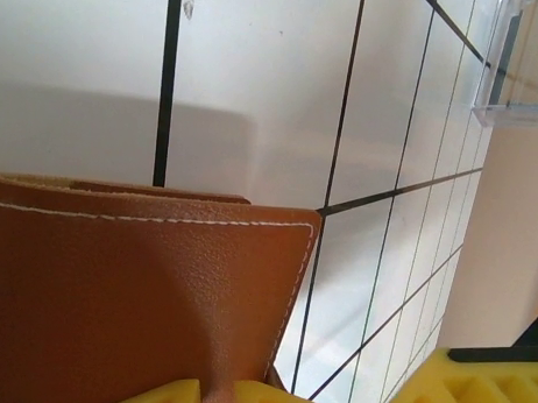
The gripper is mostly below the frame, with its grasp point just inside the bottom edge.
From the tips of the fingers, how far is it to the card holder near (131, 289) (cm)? approximately 3.5 cm
